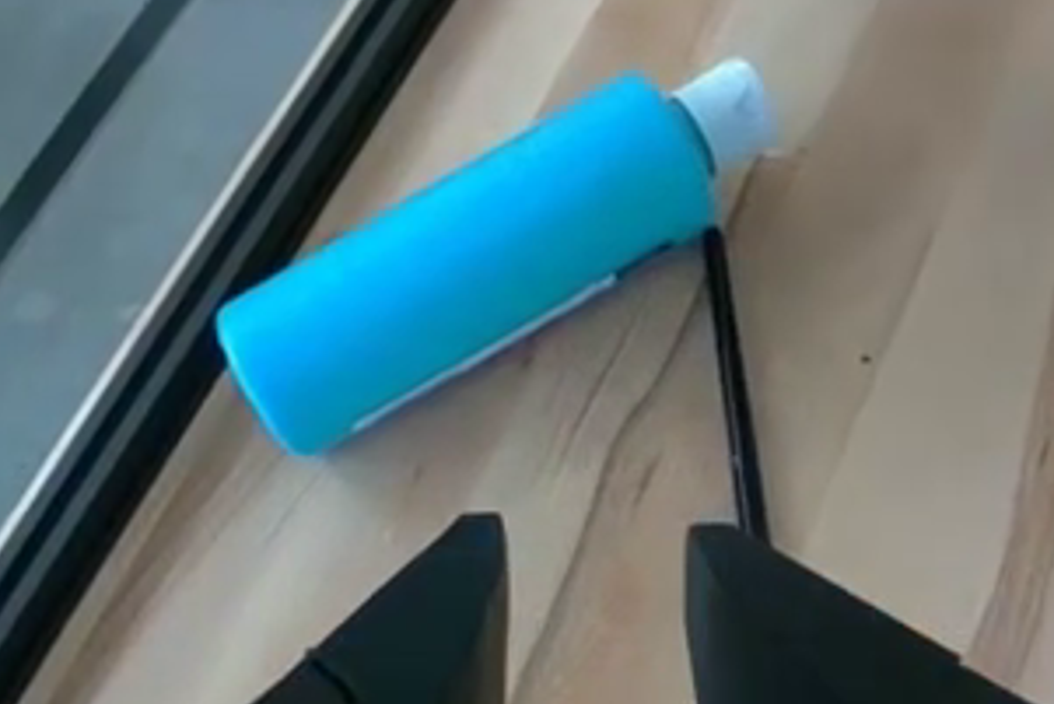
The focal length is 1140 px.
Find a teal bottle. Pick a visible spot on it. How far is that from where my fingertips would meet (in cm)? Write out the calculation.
Where the fingertips would meet: pixel (598, 566), depth ≈ 11.0 cm
Teal bottle: pixel (477, 264), depth ≈ 30.0 cm
Forward = object depth - fingertip depth = 30.0 - 11.0 = 19.0 cm
Right of the fingertips ≈ -1.4 cm
Down from the fingertips ≈ -4.6 cm
Total distance = sqrt(forward^2 + right^2 + down^2) = sqrt(19.0^2 + (-1.4)^2 + (-4.6)^2) = 19.6 cm
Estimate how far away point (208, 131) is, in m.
1.60
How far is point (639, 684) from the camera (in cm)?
28.1
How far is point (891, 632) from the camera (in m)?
0.08
